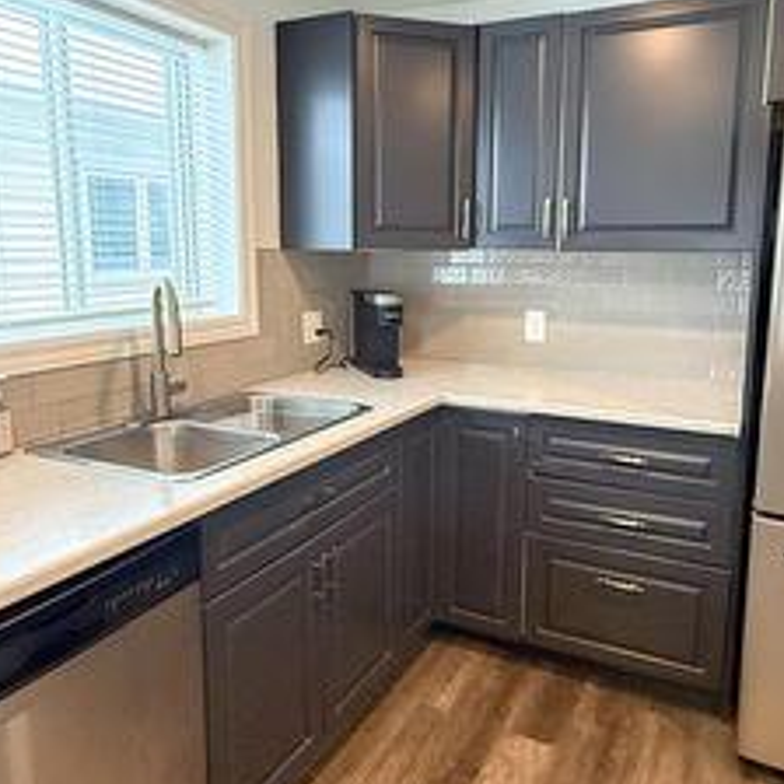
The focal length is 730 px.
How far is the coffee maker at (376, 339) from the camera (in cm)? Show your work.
Edge pixels: (378, 289), (376, 378)
Real size ≈ 34.1 cm
Apparent size = √((378 − 376)² + (378 − 289)²) = 89 px
Depth = focal length × real size ÷ apparent size = 730 × 34.1 ÷ 89 = 279.7 cm
